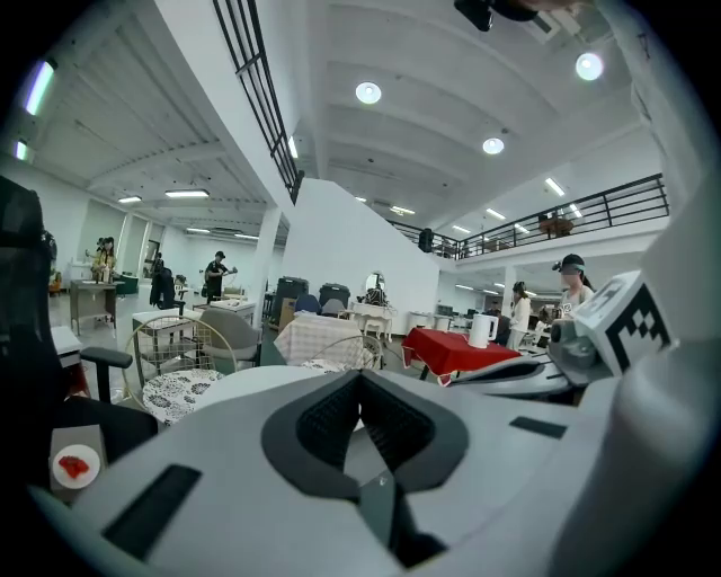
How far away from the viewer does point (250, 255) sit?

497 centimetres

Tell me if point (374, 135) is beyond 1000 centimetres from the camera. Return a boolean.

false

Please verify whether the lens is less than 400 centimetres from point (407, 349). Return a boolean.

true

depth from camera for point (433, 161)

488 centimetres

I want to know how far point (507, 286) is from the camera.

403 centimetres

